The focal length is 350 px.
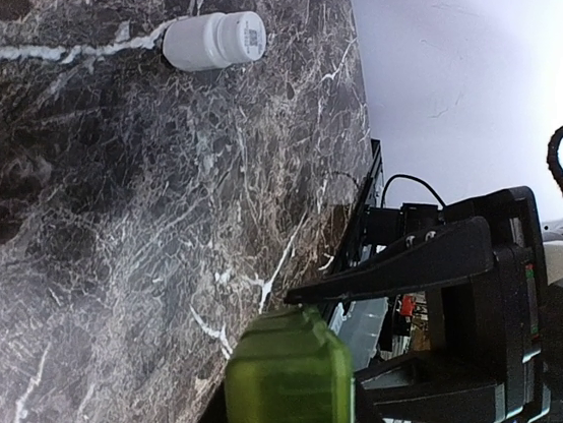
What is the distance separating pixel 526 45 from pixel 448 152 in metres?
0.275

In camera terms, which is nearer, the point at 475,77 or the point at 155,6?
the point at 155,6

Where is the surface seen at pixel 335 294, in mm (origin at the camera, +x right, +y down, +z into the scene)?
(20, 30, 124)

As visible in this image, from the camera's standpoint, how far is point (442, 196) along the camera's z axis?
73.6cm

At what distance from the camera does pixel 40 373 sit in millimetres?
114

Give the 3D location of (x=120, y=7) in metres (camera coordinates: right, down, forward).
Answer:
(-0.078, -0.097, 0.135)

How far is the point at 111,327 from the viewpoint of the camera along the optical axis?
15.2 cm

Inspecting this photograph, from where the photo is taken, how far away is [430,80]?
57.5 centimetres

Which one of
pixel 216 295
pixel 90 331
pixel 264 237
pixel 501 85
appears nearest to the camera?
pixel 90 331

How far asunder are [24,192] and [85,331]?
6.9cm

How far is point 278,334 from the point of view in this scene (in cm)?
7.7

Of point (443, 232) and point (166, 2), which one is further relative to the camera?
point (166, 2)

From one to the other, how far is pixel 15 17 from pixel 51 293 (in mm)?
112

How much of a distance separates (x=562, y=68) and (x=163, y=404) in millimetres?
737

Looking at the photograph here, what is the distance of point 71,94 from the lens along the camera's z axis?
123mm

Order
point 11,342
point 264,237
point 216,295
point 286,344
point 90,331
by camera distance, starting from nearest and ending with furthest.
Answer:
point 286,344, point 11,342, point 90,331, point 216,295, point 264,237

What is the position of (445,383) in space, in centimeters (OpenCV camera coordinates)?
(6.5, 6.9, 11.8)

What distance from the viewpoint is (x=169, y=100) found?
0.176 m

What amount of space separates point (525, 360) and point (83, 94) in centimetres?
21.2

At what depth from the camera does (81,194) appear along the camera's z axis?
0.440 feet

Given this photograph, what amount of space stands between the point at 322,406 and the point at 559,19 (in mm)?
676

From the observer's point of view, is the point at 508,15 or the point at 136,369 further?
the point at 508,15

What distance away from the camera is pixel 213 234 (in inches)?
8.83
